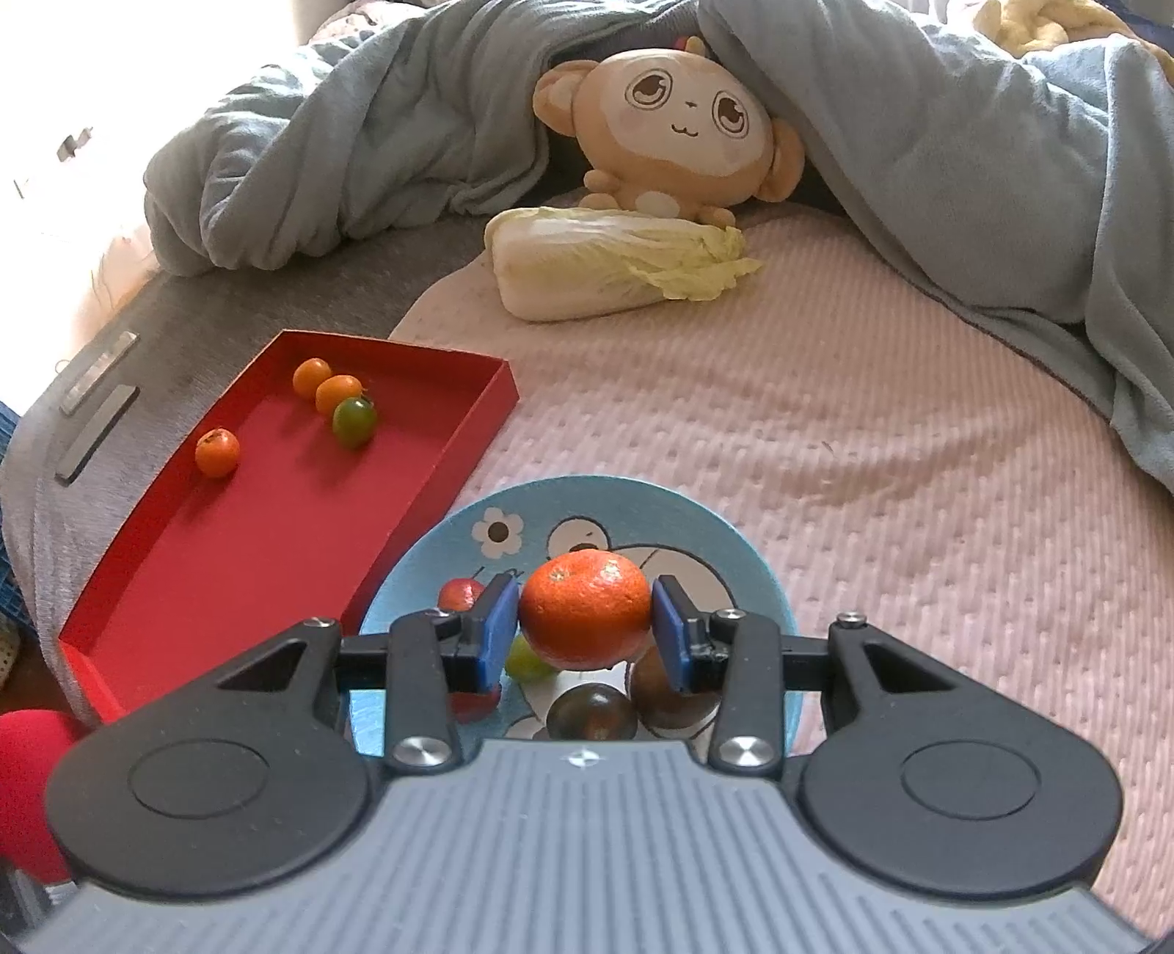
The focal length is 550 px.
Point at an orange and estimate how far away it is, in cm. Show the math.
Position in the image: (585, 610)
Edges: (584, 550), (584, 670)
Apparent size = 670 − 550 = 120 px
Real size ≈ 3.2 cm
Distance = focal length × real size / apparent size = 550 × 3.2 / 120 = 14.7 cm
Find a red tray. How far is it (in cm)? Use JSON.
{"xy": [210, 568], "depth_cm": 30.8}
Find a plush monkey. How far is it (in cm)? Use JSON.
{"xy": [674, 140], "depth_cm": 37.1}
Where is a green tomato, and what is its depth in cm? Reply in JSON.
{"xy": [356, 419], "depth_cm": 33.8}
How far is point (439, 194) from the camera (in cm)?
54.1
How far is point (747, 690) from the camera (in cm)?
7.1
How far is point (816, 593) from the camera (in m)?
0.247
